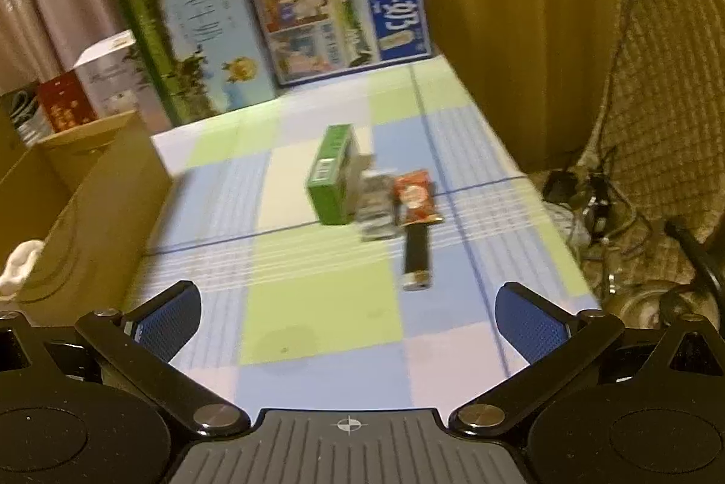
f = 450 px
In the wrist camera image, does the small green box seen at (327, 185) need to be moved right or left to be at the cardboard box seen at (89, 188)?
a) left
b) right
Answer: a) left
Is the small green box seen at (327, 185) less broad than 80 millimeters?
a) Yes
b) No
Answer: a) Yes
